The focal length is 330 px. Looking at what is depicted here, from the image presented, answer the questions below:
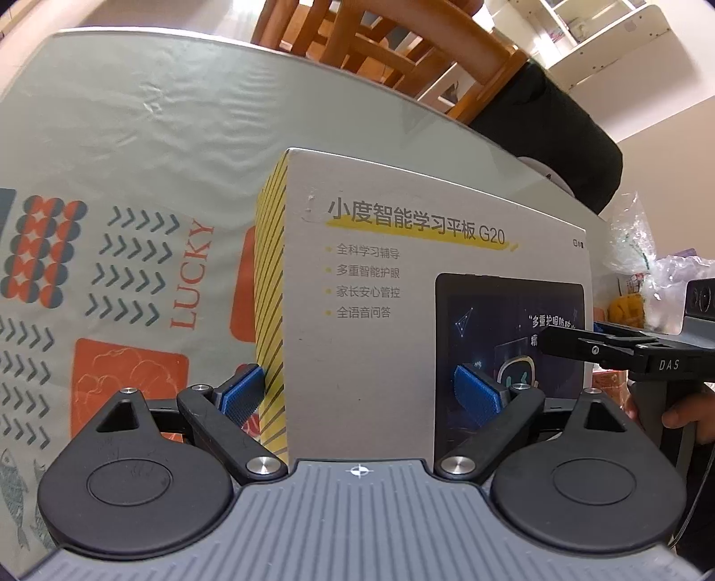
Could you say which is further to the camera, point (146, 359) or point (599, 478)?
point (146, 359)

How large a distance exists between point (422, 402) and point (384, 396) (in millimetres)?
18

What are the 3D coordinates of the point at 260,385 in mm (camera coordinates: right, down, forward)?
(-40, 39, 125)

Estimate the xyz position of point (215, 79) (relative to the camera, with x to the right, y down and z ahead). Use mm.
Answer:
(-157, -223, 282)

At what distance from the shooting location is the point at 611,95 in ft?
2.49

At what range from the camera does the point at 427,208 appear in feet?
0.46

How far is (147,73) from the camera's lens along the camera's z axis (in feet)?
0.81

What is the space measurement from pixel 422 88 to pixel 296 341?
22.54 inches

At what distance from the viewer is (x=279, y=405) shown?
11.2cm

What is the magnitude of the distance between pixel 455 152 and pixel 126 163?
397 mm

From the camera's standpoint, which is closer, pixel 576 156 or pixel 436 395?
pixel 436 395

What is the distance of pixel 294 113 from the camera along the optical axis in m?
0.32

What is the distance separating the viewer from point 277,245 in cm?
11.9

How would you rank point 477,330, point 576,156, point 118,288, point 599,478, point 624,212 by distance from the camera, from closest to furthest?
point 599,478
point 477,330
point 118,288
point 624,212
point 576,156

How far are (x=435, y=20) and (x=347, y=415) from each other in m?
0.56

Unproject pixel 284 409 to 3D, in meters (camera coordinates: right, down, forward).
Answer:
(-0.026, 0.042, 0.106)

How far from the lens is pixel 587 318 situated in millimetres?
208

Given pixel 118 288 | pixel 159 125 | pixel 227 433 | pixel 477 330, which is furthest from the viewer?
pixel 159 125

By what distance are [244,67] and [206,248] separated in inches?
8.78

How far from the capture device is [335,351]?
116 mm

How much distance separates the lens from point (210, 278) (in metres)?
0.25

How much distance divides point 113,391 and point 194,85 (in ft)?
0.99

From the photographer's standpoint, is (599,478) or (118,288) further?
(118,288)
